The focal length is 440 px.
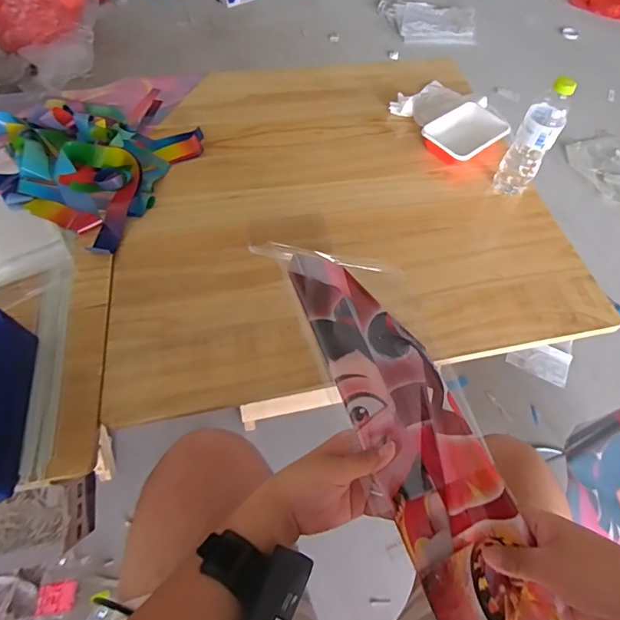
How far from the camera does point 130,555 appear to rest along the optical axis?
515 mm

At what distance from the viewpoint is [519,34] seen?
2.10 meters

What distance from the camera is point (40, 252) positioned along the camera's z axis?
0.74 meters

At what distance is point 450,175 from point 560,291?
0.985 ft

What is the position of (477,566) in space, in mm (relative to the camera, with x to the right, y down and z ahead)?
(154, 229, 423)

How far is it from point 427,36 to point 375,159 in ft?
5.26

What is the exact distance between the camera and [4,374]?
579 mm

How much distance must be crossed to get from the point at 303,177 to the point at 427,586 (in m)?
0.63

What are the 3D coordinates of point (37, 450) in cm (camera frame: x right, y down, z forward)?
(-34.7, 17.3, 61.8)

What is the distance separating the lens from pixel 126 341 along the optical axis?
674mm

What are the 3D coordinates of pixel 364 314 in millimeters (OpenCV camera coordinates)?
(61, 2, 484)

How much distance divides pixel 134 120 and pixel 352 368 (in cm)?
71.6

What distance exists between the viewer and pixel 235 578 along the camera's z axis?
41.8 centimetres

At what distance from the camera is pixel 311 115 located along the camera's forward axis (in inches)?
35.10

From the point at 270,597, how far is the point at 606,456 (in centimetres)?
56.7

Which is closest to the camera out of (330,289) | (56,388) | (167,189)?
(330,289)

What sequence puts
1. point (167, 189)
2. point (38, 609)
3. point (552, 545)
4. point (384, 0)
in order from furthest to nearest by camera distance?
point (384, 0), point (38, 609), point (167, 189), point (552, 545)

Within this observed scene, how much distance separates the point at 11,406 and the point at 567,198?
1.60 m

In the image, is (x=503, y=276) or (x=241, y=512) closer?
(x=241, y=512)

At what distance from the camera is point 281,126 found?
0.87 meters

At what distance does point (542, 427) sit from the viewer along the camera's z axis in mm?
1115

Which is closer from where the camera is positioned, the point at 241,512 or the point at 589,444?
the point at 241,512

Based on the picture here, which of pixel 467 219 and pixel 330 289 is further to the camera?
pixel 467 219
